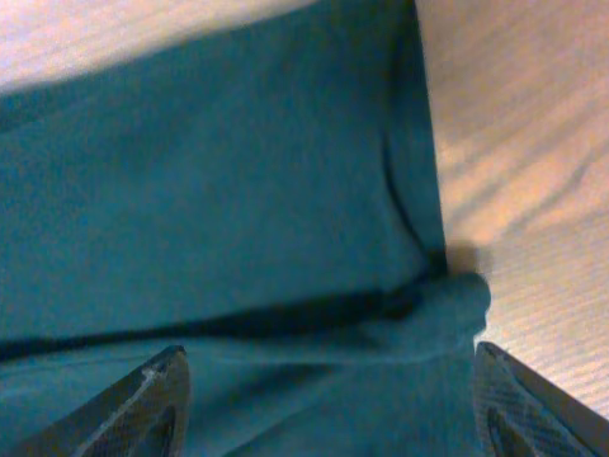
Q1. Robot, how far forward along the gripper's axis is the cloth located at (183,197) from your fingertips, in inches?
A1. I'd say 6.5 inches.

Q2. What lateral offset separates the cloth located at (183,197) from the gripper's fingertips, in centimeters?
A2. Close to 8.9 centimeters left.

